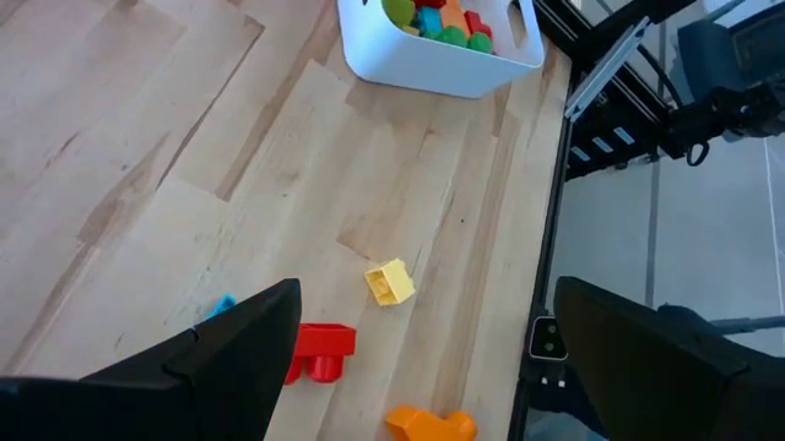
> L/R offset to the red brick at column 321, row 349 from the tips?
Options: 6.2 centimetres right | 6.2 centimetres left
6.2 centimetres left
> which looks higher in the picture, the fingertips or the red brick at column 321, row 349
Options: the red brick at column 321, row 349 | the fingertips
the fingertips
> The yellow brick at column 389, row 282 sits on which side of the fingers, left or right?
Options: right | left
left
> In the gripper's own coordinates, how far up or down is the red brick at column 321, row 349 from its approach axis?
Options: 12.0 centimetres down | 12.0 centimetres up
12.0 centimetres down
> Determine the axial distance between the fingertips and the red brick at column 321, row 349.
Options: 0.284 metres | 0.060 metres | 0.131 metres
0.131 metres
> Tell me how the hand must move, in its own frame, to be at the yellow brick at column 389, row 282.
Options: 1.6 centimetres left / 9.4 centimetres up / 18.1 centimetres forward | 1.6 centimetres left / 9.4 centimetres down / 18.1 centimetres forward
1.6 centimetres left / 9.4 centimetres down / 18.1 centimetres forward
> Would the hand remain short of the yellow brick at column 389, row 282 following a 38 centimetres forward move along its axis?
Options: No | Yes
No
